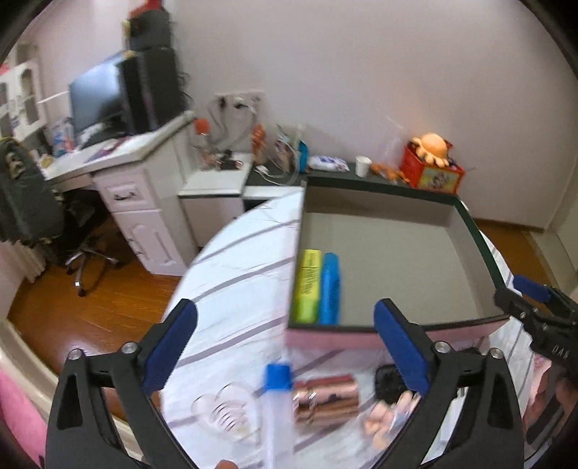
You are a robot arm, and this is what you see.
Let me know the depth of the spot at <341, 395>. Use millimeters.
139 millimeters
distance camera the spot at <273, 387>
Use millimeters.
163 millimeters
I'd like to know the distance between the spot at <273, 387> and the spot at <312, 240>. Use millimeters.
202 millimeters
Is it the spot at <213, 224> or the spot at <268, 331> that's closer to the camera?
the spot at <268, 331>
